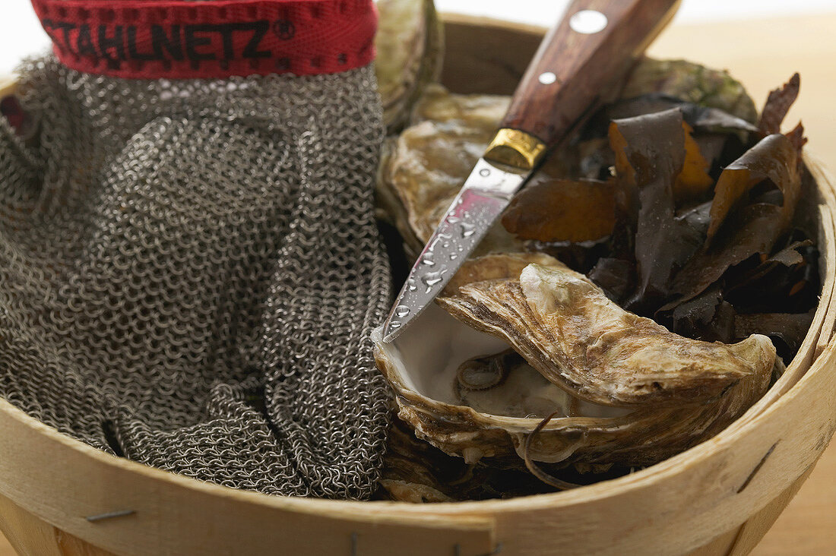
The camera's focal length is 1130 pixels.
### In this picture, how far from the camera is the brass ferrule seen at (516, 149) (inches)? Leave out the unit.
13.8

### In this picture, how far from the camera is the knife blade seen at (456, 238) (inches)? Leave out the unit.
12.7

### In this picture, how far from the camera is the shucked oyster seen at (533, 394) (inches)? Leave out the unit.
11.9

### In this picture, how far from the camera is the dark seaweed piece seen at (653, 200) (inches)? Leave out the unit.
12.6

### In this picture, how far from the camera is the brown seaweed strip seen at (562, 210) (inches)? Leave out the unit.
13.2

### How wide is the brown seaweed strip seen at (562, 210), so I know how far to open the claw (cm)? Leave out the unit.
1.8

